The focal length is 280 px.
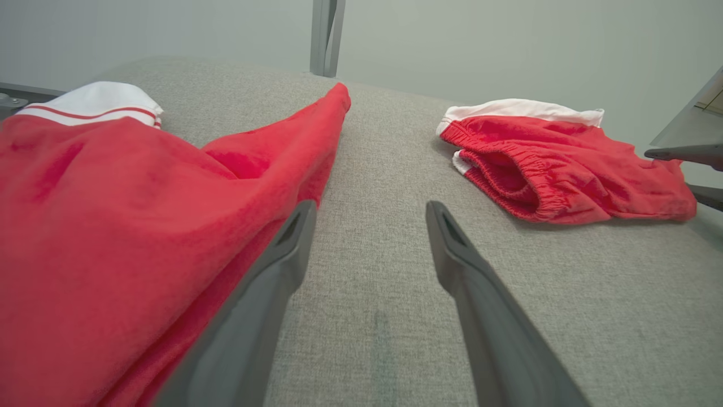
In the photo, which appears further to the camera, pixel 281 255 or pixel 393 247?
pixel 393 247

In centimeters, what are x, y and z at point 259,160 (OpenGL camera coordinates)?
(-6.8, 2.3, -18.5)

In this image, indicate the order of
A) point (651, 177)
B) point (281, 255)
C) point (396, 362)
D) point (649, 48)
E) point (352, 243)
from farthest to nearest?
1. point (649, 48)
2. point (651, 177)
3. point (352, 243)
4. point (396, 362)
5. point (281, 255)

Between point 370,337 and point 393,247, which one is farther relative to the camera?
point 393,247

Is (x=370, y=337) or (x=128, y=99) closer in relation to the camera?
(x=370, y=337)

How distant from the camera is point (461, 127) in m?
0.23

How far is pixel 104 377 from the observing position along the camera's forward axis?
0.252ft

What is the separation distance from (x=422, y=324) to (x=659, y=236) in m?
0.24

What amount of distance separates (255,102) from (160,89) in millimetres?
97

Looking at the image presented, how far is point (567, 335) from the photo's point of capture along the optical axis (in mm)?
151

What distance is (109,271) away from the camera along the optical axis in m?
0.08

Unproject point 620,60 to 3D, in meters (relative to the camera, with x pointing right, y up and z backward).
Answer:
(0.598, 0.310, -0.608)

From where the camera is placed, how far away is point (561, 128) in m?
0.28

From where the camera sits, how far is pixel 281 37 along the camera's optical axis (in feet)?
1.93

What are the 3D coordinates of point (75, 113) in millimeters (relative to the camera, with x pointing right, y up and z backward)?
(-212, 60, -195)

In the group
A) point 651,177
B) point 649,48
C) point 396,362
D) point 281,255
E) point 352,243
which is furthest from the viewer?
point 649,48

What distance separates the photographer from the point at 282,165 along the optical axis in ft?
0.43

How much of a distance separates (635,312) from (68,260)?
0.933 ft

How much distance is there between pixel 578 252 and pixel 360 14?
1.886ft

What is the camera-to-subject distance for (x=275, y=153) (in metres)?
0.20

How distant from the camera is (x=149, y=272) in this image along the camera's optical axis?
0.09m

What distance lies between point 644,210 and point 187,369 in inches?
11.86

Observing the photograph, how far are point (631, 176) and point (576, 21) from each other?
55.3 centimetres
